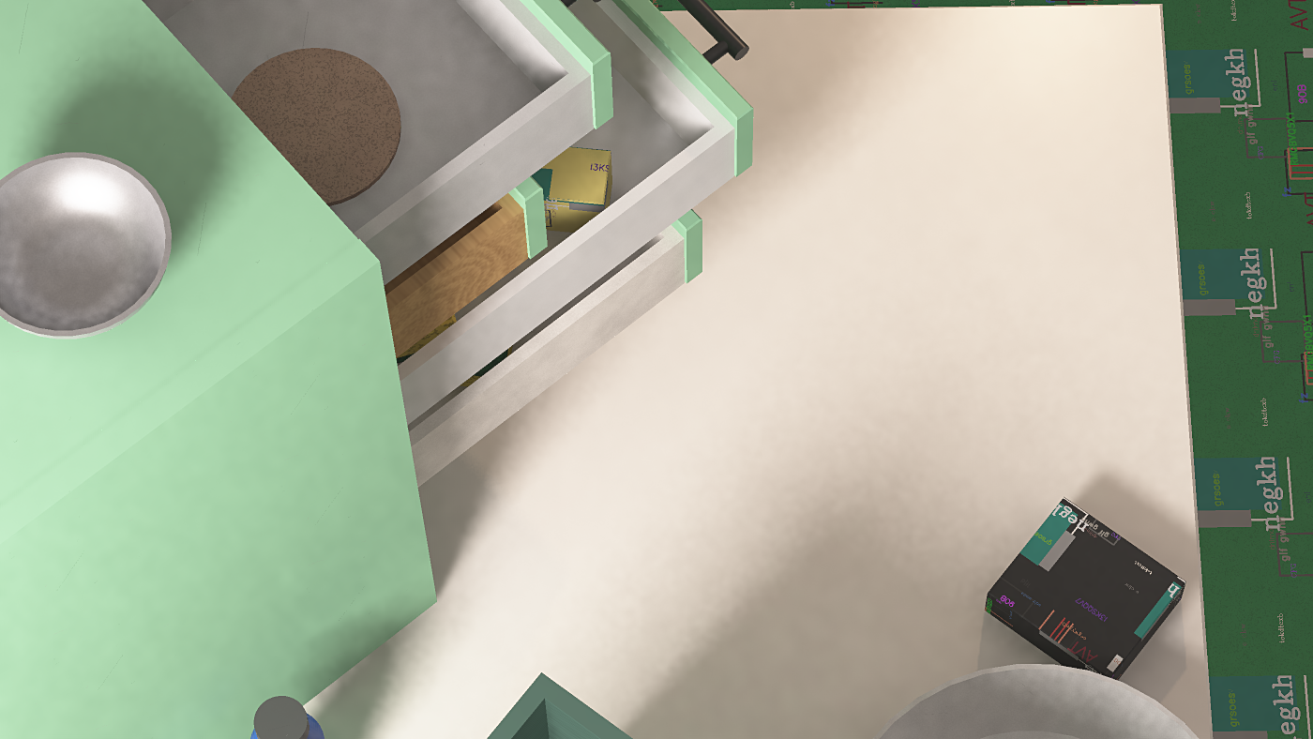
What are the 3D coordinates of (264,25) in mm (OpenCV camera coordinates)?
(-208, -183, 2190)

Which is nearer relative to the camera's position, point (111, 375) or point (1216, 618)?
point (111, 375)

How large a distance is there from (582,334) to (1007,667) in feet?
1.031

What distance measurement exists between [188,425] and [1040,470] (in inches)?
26.02

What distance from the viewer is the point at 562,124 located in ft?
6.998

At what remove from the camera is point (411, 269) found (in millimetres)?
2231

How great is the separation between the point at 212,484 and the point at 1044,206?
0.682m

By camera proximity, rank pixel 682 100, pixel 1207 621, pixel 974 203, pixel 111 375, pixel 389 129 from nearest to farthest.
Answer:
pixel 111 375
pixel 389 129
pixel 682 100
pixel 974 203
pixel 1207 621

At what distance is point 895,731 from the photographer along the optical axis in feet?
7.825

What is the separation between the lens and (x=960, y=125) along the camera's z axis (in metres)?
2.591

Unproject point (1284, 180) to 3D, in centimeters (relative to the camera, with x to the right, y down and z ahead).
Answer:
(53.2, -16.0, 348.9)

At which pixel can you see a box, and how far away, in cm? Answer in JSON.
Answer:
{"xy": [1084, 594], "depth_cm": 242.8}

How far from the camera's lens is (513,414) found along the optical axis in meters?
2.396

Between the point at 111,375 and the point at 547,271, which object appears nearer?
the point at 111,375

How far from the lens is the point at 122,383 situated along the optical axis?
2009mm

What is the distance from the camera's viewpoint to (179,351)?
2016mm

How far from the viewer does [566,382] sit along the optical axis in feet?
8.273

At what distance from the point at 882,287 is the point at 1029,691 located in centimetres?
28.8
